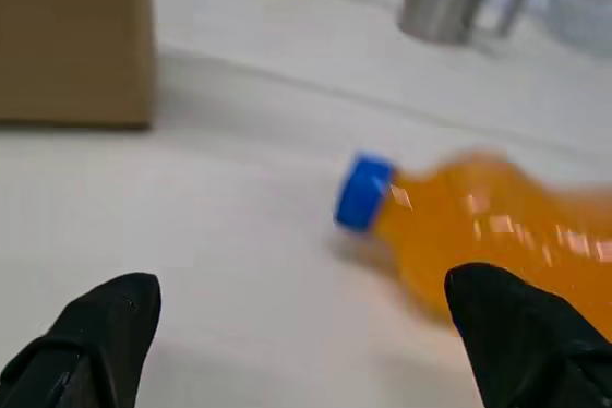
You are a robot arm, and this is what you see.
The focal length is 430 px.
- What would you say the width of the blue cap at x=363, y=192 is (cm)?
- 1.5 cm.
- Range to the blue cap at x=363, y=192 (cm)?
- 15.6 cm.
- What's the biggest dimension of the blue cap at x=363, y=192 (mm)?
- 29 mm.
